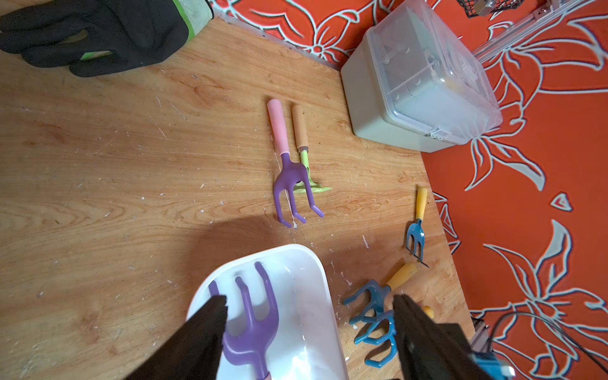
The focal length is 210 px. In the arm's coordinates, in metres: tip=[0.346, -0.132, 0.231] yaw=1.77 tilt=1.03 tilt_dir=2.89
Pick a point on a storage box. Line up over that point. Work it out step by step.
Storage box: pixel (421, 98)
Going straight down, the gripper lands at: (202, 290)
Error right in the picture ≈ 0.301 m
Error up in the picture ≈ 0.314 m
Picture right, in the arm's axes = (cos(yaw), sin(yaw)) = (cos(1.77), sin(1.77)) = (-0.198, 0.980)
Picture up, in the arm's axes = (-sin(yaw), cos(yaw)) = (-0.980, -0.198)
Move = error right × picture right + error up × picture up = 0.301 × (-0.198, 0.980) + 0.314 × (-0.980, -0.198) = (-0.367, 0.233) m
Goal = tip + move = (0.346, -0.132) + (-0.367, 0.233) = (-0.021, 0.101) m
Distance to move = √((-0.367)² + 0.233²) = 0.435 m
Lined up before moving (within 0.02 m)? 0.435 ≥ 0.02, so no
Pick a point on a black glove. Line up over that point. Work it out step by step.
Black glove: pixel (136, 32)
Going straight down, the gripper lands at: (202, 290)
Error right in the picture ≈ -0.136 m
Error up in the picture ≈ 0.281 m
Picture right, in the arm's axes = (cos(yaw), sin(yaw)) = (cos(1.77), sin(1.77)) = (-0.198, 0.980)
Picture up, in the arm's axes = (-sin(yaw), cos(yaw)) = (-0.980, -0.198)
Move = error right × picture right + error up × picture up = -0.136 × (-0.198, 0.980) + 0.281 × (-0.980, -0.198) = (-0.248, -0.189) m
Goal = tip + move = (0.346, -0.132) + (-0.248, -0.189) = (0.098, -0.321) m
Distance to move = √((-0.248)² + (-0.189)²) = 0.312 m
Lined up before moving (within 0.02 m)? 0.312 ≥ 0.02, so no
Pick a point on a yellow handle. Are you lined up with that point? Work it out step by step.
Yellow handle: pixel (408, 269)
Going straight down, the gripper lands at: (202, 290)
Error right in the picture ≈ 0.407 m
Error up in the picture ≈ 0.031 m
Picture right, in the arm's axes = (cos(yaw), sin(yaw)) = (cos(1.77), sin(1.77)) = (-0.198, 0.980)
Picture up, in the arm's axes = (-sin(yaw), cos(yaw)) = (-0.980, -0.198)
Move = error right × picture right + error up × picture up = 0.407 × (-0.198, 0.980) + 0.031 × (-0.980, -0.198) = (-0.111, 0.393) m
Goal = tip + move = (0.346, -0.132) + (-0.111, 0.393) = (0.235, 0.261) m
Distance to move = √((-0.111)² + 0.393²) = 0.408 m
Lined up (within 0.02 m)? 0.408 ≥ 0.02, so no
